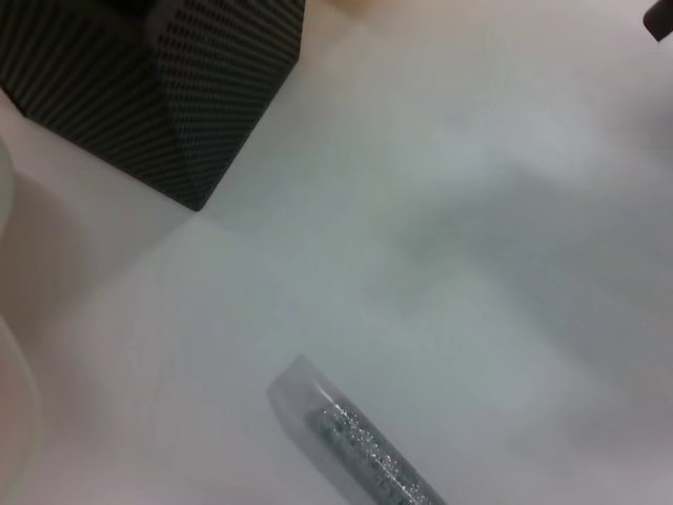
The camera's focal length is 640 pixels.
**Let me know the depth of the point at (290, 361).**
Roughly 21.0 cm.

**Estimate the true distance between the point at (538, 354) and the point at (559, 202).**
About 5.7 cm, straight-line.

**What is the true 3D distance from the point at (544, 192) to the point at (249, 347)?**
Somewhere around 12.1 cm.

